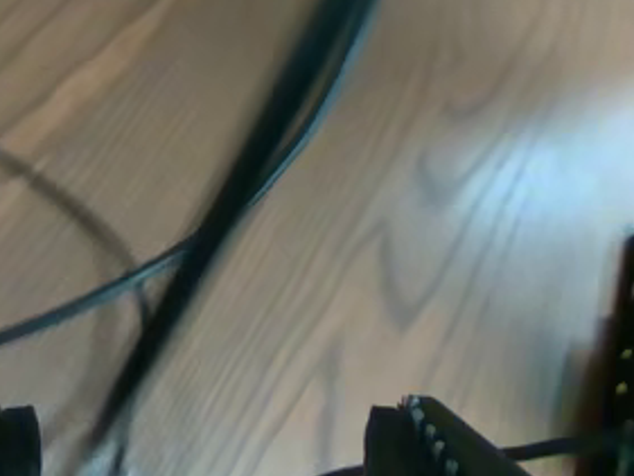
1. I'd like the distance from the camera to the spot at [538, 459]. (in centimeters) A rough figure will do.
Relative to the camera, the spot at [538, 459] sits at a depth of 49 cm.
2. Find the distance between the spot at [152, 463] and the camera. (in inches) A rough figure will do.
The z-distance from the camera to the spot at [152, 463] is 13 in.
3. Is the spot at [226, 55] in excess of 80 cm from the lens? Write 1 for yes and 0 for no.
0
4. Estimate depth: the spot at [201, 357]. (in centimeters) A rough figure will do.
Relative to the camera, the spot at [201, 357] sits at a depth of 36 cm.
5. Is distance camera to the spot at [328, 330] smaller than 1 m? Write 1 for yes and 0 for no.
1
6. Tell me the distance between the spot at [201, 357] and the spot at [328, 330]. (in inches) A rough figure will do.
distance from the spot at [201, 357] to the spot at [328, 330] is roughly 3 in
